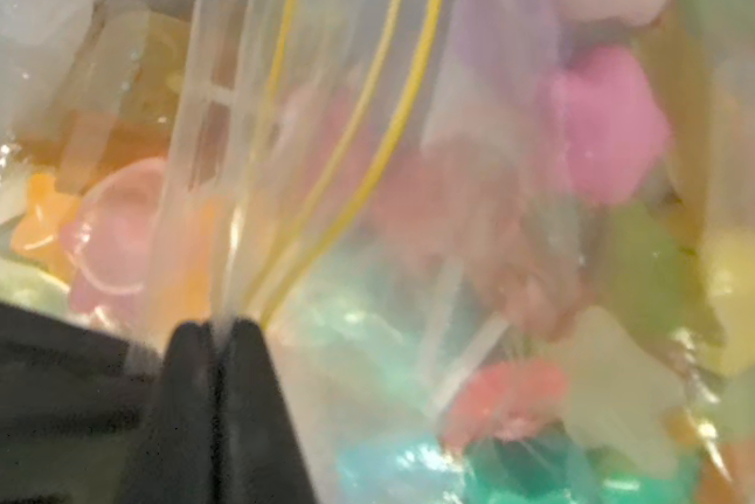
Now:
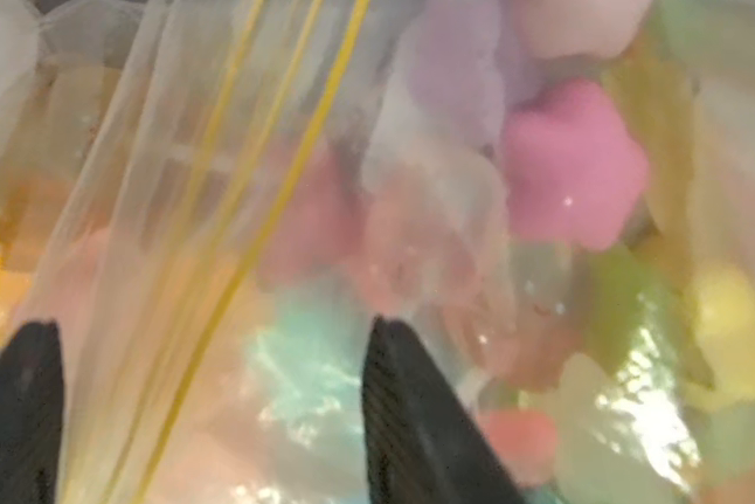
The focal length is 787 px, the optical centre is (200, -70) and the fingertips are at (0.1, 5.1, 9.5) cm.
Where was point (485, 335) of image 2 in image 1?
[506, 283]
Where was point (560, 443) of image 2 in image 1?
[573, 395]
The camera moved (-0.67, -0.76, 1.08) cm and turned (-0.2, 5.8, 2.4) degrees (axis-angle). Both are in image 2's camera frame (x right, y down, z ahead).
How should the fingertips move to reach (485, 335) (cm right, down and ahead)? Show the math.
Match in image 1: (506, 283)
Lens distortion: small
Without the rotation = (506, 283) rotated by (0.2, -5.8, -2.4) degrees = (431, 257)
Disparity in y = 257 − 335 = -78 px
Pixels from centre = 257 − (-70) = 327 px
Depth = (focal length × move down − pixels from centre × move ahead) ÷ disparity = (787 × (-0.76) − 327 × 1.08) ÷ (-78) = (-598.12 − 353.16) ÷ (-78) = -951.28 ÷ (-78) = 12.2 cm
Right of the camera ≈ 4.4 cm
Down from the camera ≈ 5.9 cm
Offset = (right, down, depth) − fingertips = (4.4, 5.9, 12.2) − (0.1, 5.1, 9.5) = (4.3, 0.8, 2.7) cm
If I closed now, would that point be between the fingertips? no
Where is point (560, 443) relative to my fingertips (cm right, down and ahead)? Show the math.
Match in image 1: (573, 395)
Lens distortion: small
Without the rotation = (573, 395) rotated by (0.2, -5.8, -2.4) degrees = (497, 358)
Disparity in y = 358 − 443 = -85 px
Pixels from centre = 358 − (-70) = 428 px
Depth = (focal length × move down − pixels from centre × move ahead) ÷ disparity = (787 × (-0.76) − 428 × 1.08) ÷ (-85) = (-598.12 − 462.24) ÷ (-85) = -1060.36 ÷ (-85) = 12.5 cm
Right of the camera ≈ 5.7 cm
Down from the camera ≈ 7.6 cm
Offset = (right, down, depth) − fingertips = (5.7, 7.6, 12.5) − (0.1, 5.1, 9.5) = (5.6, 2.5, 3.0) cm
If I closed now, would that point be between the fingertips? no
